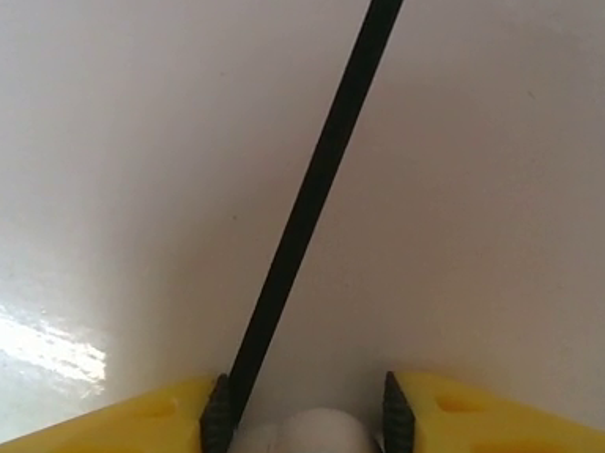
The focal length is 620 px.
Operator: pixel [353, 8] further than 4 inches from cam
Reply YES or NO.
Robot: NO
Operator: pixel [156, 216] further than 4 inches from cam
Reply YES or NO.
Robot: NO
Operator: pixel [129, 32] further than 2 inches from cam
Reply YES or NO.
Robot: YES
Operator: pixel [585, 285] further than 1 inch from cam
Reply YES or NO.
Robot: YES
